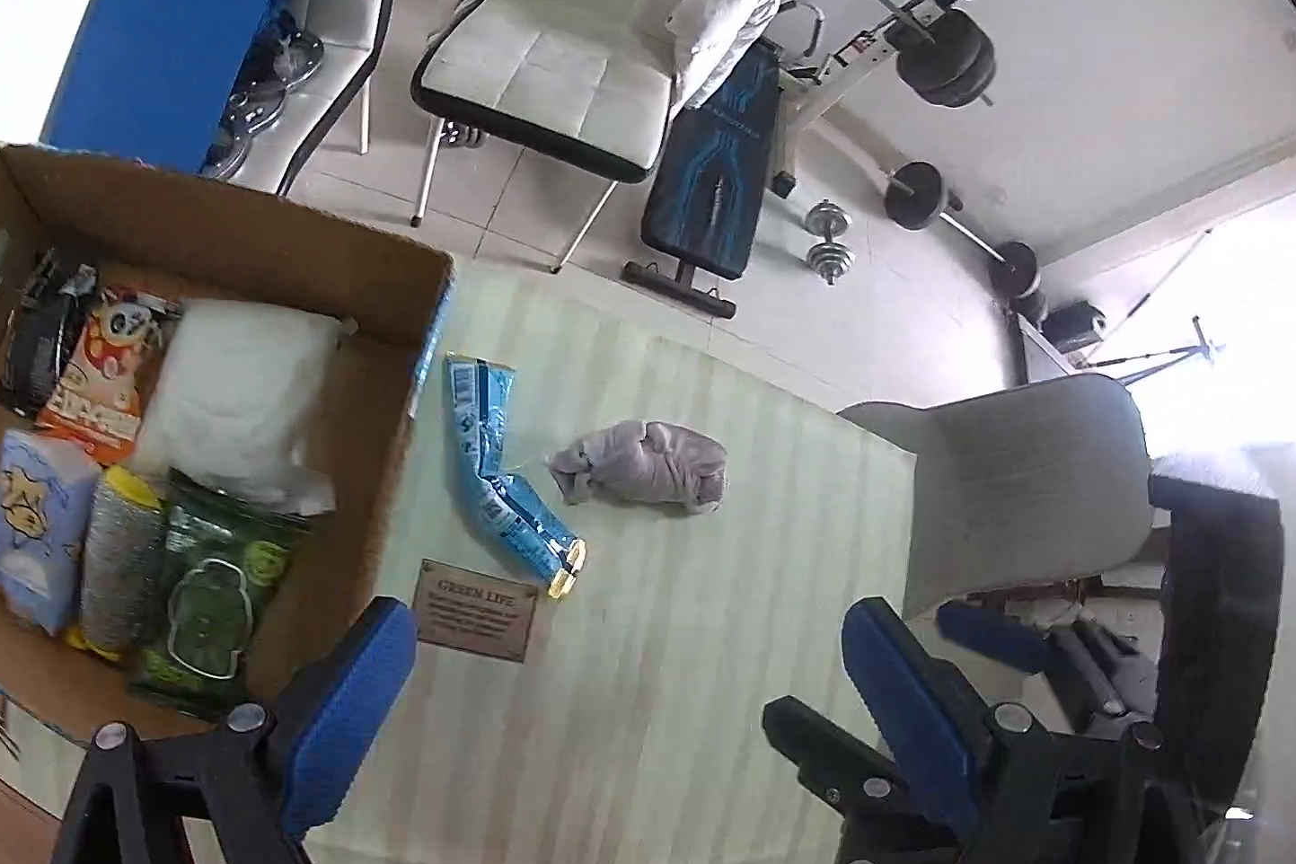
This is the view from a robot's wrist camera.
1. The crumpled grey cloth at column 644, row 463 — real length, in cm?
12.8 centimeters
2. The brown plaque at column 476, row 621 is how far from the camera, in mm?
341 millimeters
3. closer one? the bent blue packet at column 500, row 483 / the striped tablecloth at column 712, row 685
the bent blue packet
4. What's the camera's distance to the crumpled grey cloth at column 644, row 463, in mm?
379 millimeters
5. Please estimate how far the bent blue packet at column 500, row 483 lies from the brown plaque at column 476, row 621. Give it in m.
0.095 meters
